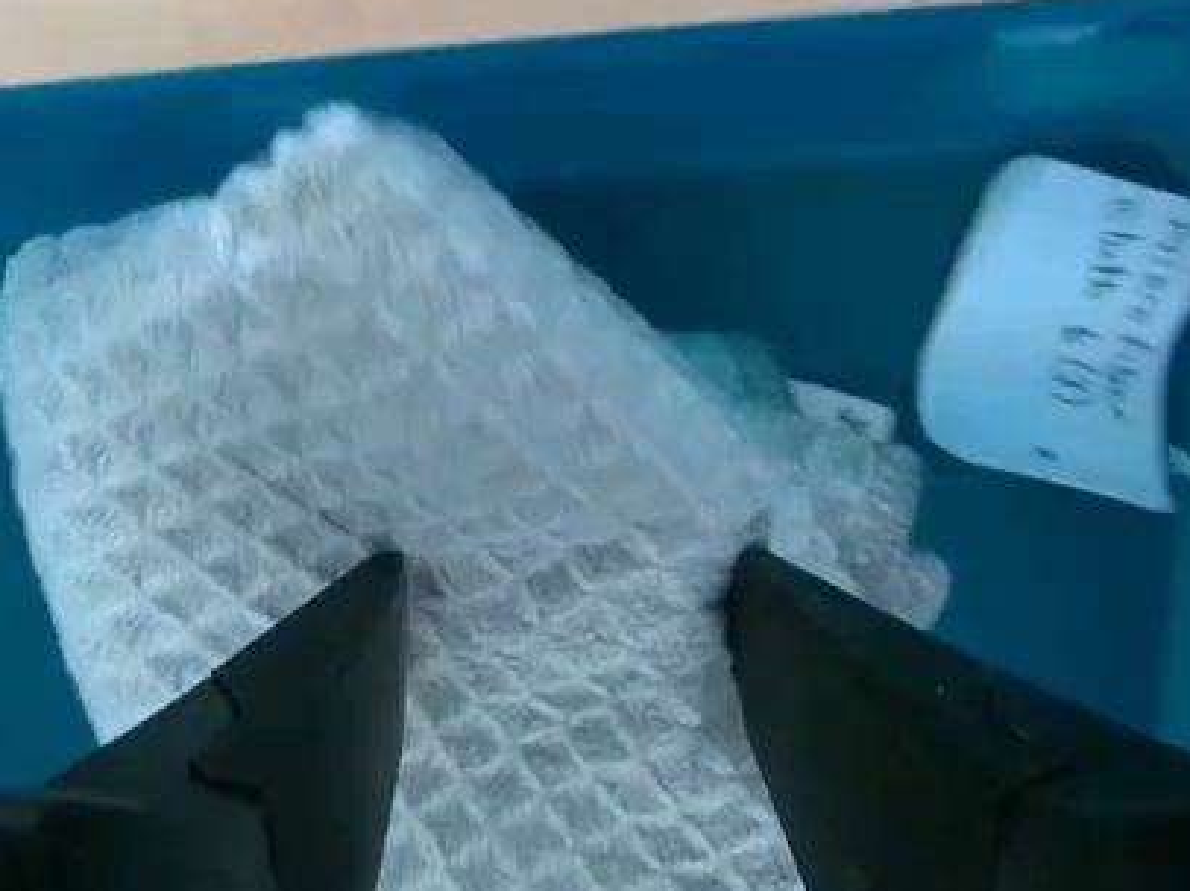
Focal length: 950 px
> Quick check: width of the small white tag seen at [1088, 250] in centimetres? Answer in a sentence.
The breadth of the small white tag seen at [1088, 250] is about 3.2 cm.
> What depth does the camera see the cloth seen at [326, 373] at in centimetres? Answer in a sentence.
Along the camera's viewing axis, the cloth seen at [326, 373] is 10.5 cm out.
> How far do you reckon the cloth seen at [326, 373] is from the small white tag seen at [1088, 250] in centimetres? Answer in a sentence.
The direct distance between the cloth seen at [326, 373] and the small white tag seen at [1088, 250] works out to 10.7 cm.
